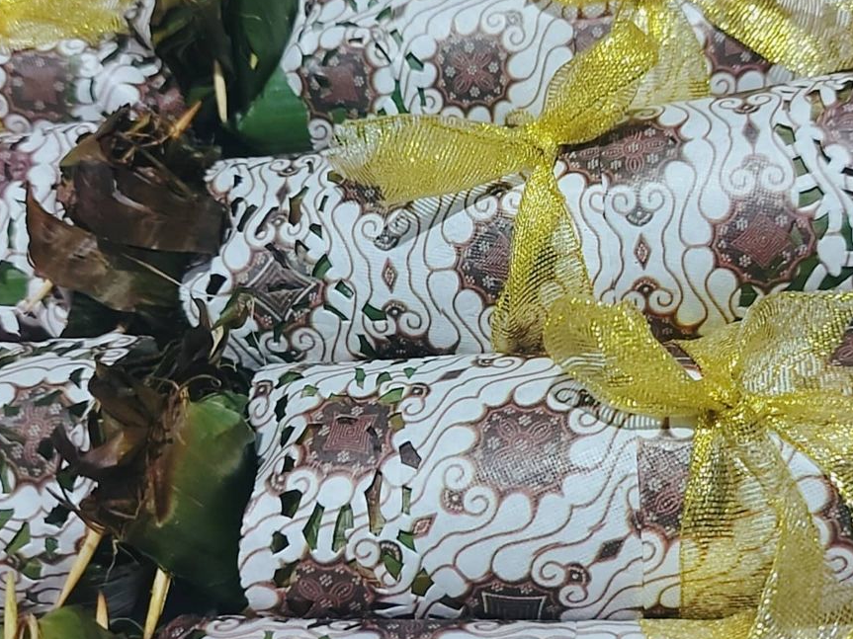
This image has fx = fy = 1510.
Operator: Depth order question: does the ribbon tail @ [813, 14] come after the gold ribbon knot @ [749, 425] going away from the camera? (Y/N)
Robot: Y
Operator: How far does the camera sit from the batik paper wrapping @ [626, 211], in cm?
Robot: around 23.3 centimeters
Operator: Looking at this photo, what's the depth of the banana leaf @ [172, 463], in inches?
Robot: around 8.7 inches
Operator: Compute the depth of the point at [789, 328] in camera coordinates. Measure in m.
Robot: around 0.219 meters
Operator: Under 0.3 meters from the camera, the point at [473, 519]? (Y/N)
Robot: Y
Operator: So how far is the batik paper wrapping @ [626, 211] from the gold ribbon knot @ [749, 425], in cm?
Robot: around 4.1 centimeters
